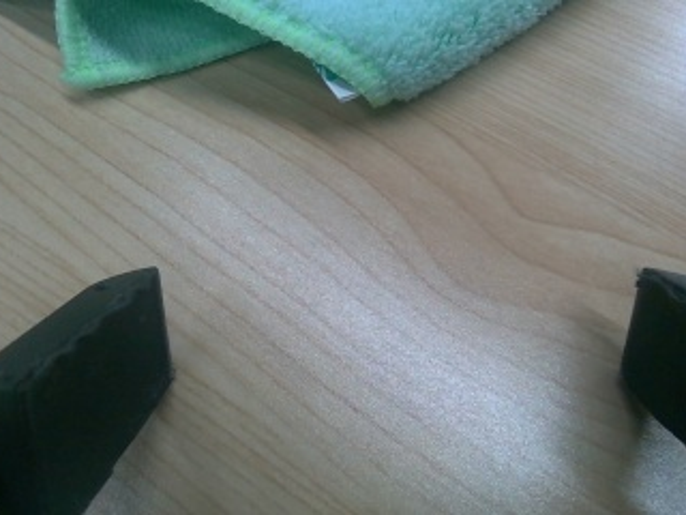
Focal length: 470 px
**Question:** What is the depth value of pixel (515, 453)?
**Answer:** 8.8 cm

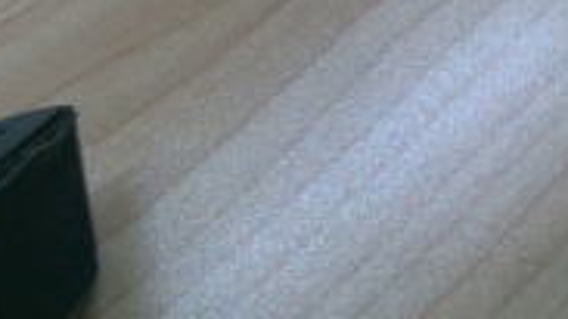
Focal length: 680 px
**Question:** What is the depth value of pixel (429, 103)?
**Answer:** 10.5 cm

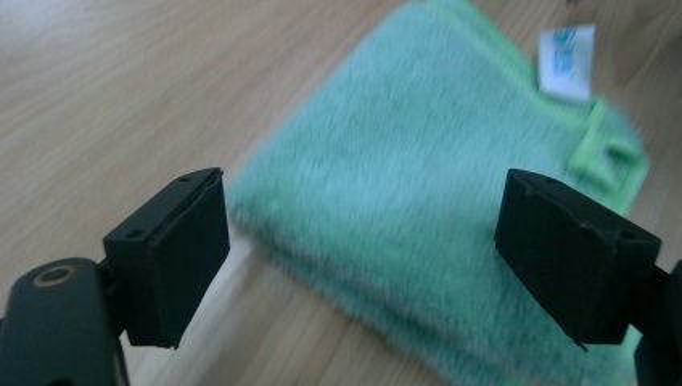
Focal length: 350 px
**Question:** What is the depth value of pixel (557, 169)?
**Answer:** 13.9 cm

